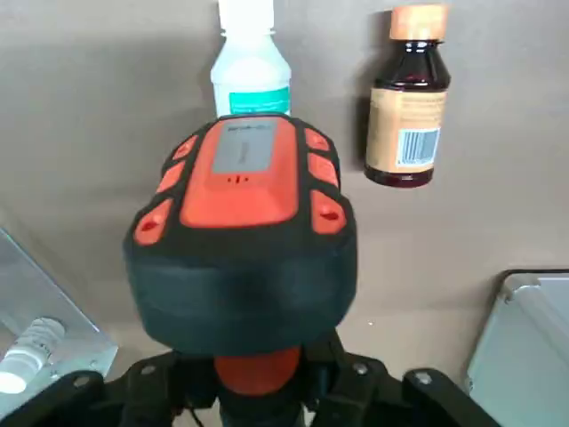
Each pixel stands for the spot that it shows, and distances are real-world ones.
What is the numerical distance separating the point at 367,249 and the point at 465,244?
0.082 metres

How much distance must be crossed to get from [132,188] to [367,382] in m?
0.220

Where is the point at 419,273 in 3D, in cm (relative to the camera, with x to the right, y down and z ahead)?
(11.6, 5.0, 30.3)

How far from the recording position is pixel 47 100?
0.221 m

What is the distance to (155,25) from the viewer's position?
0.201m

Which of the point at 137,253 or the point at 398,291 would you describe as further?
the point at 398,291

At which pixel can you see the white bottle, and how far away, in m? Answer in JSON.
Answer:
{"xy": [252, 76], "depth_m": 0.179}

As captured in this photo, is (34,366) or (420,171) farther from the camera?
(34,366)

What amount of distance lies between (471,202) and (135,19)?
0.264 m

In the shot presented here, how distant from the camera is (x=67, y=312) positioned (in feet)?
1.038

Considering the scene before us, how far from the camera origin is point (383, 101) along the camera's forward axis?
0.638 ft

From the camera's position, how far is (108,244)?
11.00 inches

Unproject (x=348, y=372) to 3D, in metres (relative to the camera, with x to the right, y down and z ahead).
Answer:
(0.018, 0.046, 0.101)

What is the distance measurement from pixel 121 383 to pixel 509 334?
31.1cm

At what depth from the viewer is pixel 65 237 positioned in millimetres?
275

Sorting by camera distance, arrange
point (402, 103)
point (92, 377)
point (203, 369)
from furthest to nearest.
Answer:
point (402, 103) > point (203, 369) > point (92, 377)

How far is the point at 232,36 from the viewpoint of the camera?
0.178m

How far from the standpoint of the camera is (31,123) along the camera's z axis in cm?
22.8
